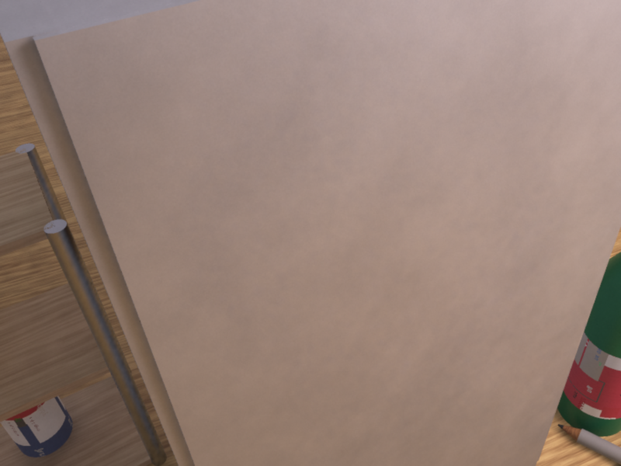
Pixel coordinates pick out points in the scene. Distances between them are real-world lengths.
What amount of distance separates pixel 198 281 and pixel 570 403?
633mm

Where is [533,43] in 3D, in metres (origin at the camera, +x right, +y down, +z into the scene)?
(0.118, -0.101, 0.312)

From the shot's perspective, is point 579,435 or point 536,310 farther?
point 579,435

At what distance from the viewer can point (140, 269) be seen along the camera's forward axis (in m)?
0.27

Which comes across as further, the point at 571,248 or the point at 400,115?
the point at 571,248

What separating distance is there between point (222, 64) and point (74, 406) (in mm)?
736

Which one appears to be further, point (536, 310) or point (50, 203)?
point (50, 203)

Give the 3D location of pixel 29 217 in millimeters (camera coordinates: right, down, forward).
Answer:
(-253, -14, 529)

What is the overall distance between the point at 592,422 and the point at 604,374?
9.4cm

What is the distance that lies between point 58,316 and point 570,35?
0.61 metres

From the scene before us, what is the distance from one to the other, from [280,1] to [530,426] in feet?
1.86

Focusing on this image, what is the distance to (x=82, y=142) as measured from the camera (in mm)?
220

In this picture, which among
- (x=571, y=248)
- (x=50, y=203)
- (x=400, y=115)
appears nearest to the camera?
(x=400, y=115)

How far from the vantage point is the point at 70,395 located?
0.84 metres

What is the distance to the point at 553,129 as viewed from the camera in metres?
0.36

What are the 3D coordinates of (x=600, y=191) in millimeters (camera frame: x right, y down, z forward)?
(214, -31, 434)

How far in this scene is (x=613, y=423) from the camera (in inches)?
28.83

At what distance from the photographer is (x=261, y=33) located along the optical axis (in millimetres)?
232

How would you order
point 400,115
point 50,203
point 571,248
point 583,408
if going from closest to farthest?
1. point 400,115
2. point 571,248
3. point 50,203
4. point 583,408

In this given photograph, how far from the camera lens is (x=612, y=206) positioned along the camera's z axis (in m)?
0.46

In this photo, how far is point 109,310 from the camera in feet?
3.22

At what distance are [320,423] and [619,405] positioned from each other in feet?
1.54

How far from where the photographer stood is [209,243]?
0.28 m
